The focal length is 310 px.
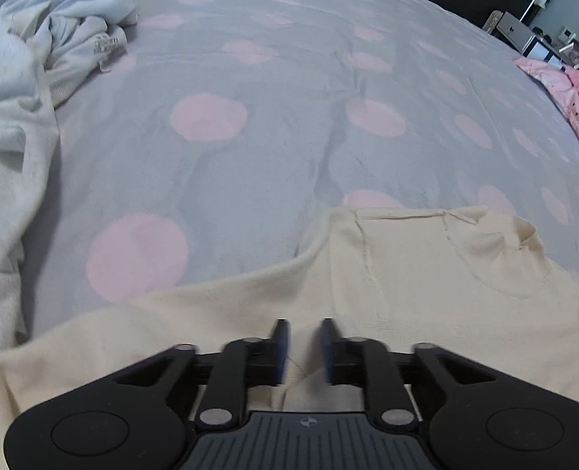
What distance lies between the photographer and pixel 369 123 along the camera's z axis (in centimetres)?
31.3

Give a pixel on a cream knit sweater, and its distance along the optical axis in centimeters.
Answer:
(410, 275), 22.6 centimeters

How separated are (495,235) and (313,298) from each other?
0.200m

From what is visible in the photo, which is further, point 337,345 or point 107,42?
point 107,42

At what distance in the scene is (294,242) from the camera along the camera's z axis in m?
0.220

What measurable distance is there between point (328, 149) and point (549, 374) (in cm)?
32.1

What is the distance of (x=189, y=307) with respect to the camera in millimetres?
176

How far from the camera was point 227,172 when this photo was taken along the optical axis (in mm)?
239

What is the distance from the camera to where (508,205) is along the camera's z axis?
31.0 centimetres

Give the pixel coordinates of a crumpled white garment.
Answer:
(19, 100)

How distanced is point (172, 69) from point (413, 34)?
0.552m

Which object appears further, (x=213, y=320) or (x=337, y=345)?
(x=213, y=320)

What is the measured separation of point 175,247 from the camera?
200 mm

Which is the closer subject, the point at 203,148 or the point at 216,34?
the point at 203,148

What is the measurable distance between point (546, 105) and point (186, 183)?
1.030m

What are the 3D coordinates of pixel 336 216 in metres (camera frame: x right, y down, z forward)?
(0.035, -0.014, 0.230)

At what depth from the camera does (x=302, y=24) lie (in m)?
0.436

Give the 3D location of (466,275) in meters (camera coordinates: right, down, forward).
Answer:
(0.156, 0.034, 0.239)

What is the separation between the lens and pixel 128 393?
0.200 feet
